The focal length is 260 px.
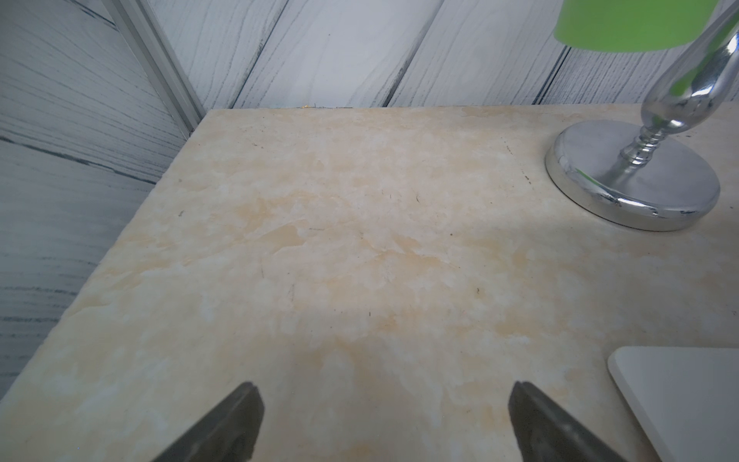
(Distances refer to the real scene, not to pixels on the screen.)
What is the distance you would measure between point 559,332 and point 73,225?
43.0cm

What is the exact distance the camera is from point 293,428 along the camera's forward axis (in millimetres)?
149

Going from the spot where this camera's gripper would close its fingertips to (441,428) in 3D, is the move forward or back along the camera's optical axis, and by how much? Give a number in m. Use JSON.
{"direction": "forward", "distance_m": 0.054}

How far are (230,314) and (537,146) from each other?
36.3cm

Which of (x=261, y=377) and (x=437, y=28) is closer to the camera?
(x=261, y=377)

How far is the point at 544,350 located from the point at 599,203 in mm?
151

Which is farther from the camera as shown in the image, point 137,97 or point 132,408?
point 137,97

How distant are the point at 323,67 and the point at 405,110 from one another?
119 mm

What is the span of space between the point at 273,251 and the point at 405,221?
121 millimetres

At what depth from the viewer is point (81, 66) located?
0.857ft

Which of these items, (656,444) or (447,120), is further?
(447,120)

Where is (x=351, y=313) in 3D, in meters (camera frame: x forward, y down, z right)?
(0.190, 0.047, -0.019)

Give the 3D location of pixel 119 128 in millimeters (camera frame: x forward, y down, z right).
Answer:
(298, -126, -299)

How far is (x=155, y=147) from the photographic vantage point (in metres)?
0.34

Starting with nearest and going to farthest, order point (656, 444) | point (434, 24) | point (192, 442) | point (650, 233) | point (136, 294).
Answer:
point (192, 442), point (656, 444), point (136, 294), point (650, 233), point (434, 24)

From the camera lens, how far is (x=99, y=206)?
0.27 meters

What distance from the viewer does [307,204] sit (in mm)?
255

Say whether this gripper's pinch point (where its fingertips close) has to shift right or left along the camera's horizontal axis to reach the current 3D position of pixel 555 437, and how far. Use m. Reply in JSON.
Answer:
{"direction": "right", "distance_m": 0.048}

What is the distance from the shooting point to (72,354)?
17.2 cm

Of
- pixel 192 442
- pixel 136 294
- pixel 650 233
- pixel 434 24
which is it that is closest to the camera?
pixel 192 442

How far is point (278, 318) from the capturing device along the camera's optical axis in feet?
0.61

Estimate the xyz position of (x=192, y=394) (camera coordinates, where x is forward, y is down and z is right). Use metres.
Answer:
(0.159, 0.086, -0.115)

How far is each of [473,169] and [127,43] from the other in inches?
16.00

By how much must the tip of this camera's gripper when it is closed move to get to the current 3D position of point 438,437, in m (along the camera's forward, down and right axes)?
(0.052, 0.053, 0.034)

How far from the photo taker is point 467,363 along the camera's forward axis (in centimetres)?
17.1

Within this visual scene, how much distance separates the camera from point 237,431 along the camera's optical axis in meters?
0.08

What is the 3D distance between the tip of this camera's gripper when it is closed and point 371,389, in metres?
0.07
